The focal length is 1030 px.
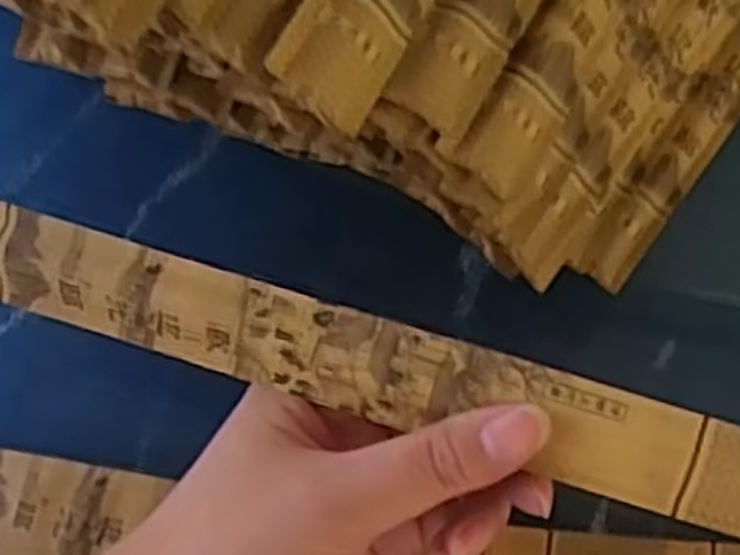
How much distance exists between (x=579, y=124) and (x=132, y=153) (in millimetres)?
164

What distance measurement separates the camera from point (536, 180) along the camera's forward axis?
28.8cm

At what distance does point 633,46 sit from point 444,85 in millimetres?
68

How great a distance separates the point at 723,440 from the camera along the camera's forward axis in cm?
23.7

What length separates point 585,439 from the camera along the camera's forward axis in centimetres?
24.2

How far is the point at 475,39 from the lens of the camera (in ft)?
0.891

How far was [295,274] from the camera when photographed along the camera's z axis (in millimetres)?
389

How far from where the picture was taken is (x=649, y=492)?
0.243 metres

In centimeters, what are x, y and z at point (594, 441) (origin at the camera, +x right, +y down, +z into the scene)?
(5.4, 3.9, 24.1)

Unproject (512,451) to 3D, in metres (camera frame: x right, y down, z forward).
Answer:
(0.034, 0.041, 0.242)

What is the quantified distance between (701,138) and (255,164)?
15.6 centimetres

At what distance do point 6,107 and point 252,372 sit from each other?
173mm

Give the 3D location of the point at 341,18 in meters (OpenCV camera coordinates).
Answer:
(-0.007, -0.062, 0.258)

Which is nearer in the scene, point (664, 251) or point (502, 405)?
point (502, 405)

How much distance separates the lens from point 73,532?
1.071 ft

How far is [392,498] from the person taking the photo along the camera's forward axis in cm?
24.6

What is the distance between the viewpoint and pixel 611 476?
0.800ft

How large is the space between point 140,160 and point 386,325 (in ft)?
0.504

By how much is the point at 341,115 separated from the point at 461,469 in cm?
9.2
